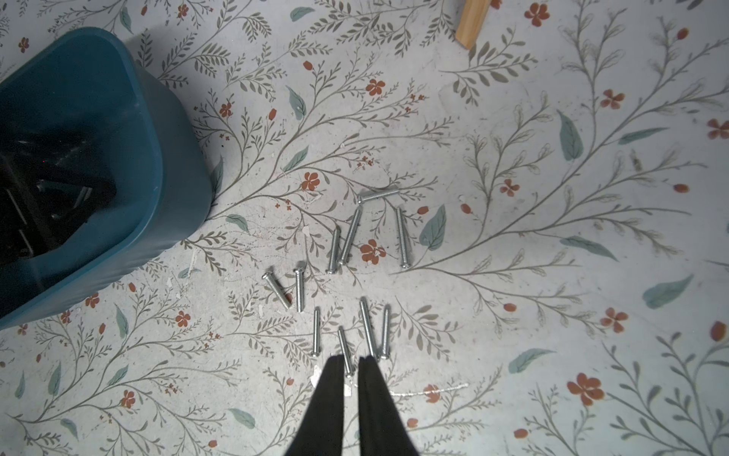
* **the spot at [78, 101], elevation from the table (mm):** 39
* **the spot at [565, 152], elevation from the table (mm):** 0
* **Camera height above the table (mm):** 206
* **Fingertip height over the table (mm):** 108
